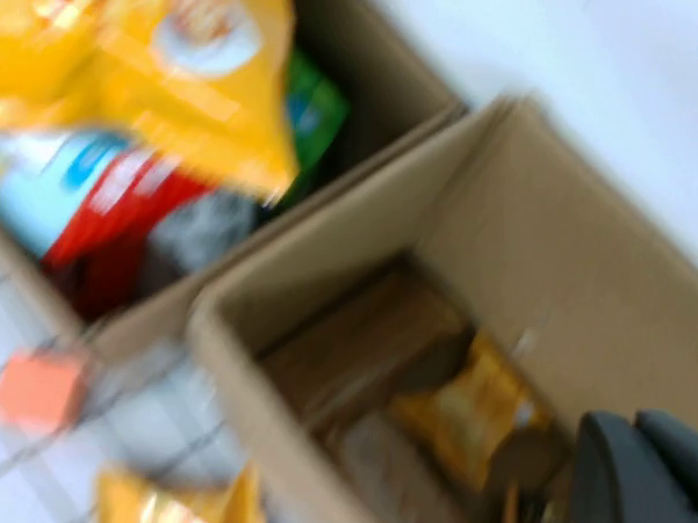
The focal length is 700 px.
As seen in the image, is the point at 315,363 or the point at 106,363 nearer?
the point at 106,363

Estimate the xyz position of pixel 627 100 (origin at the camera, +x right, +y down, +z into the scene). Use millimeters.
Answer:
(115, -67, 295)

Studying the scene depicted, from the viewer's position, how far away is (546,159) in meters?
0.317

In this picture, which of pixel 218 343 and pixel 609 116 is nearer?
pixel 218 343

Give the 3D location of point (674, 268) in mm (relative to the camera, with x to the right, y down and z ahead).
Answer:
(138, 3, 302)

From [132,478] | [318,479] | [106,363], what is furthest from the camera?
[132,478]

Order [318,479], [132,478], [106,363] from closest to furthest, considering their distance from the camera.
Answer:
[318,479]
[106,363]
[132,478]

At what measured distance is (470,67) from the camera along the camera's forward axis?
339 mm

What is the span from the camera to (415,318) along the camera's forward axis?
0.433 meters

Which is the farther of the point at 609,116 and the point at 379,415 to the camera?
the point at 379,415

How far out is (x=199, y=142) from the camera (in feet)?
0.829

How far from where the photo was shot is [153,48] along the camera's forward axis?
0.801 ft

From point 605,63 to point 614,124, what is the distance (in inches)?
1.12

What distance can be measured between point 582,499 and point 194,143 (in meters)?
0.187

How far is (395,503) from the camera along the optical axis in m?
0.395

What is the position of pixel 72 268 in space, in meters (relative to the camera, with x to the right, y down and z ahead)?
(-0.120, 0.003, 0.308)

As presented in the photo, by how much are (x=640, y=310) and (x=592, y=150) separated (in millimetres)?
77

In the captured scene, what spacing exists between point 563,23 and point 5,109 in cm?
22.0

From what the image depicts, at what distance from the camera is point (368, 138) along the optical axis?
1.326 feet

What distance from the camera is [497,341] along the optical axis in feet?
1.388

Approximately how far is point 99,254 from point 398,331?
19.0 cm

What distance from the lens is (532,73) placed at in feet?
1.049

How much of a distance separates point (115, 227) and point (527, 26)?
194 mm
